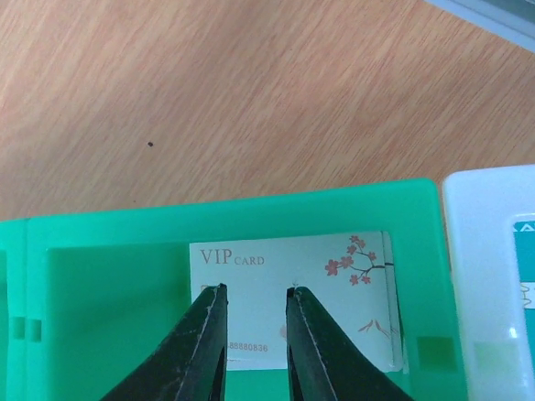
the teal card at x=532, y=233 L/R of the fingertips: Right
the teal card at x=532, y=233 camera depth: 114 millimetres
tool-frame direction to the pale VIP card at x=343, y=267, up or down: Down
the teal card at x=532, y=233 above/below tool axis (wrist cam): 6 millimetres up
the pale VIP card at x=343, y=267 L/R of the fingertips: Right
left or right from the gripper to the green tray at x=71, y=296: Left
